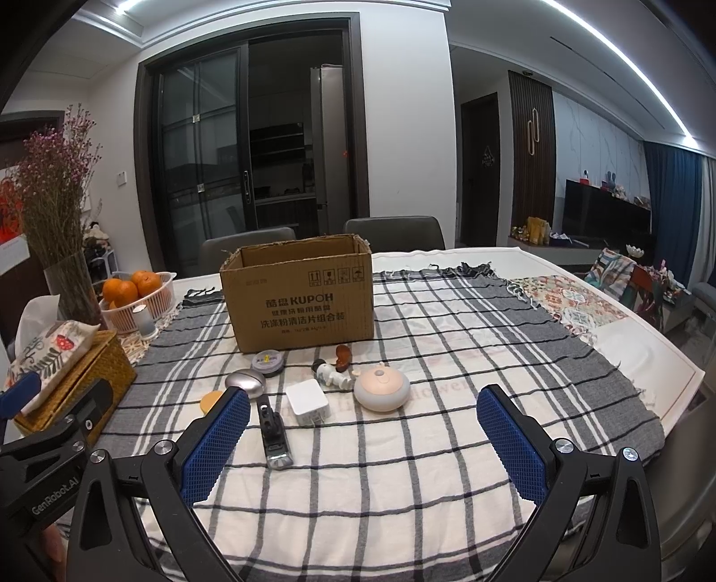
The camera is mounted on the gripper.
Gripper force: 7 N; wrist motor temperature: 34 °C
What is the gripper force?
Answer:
7 N
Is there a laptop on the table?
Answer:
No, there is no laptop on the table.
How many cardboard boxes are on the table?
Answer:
Just one.
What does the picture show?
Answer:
A two-jawed gripper faces a dining table with a checked cloth, a cardboard box, several small objects and a basket of oranges, with a living room behind.
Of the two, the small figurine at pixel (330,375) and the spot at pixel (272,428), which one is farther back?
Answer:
the small figurine
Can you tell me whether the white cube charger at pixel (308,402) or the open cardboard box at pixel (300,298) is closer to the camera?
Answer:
the white cube charger
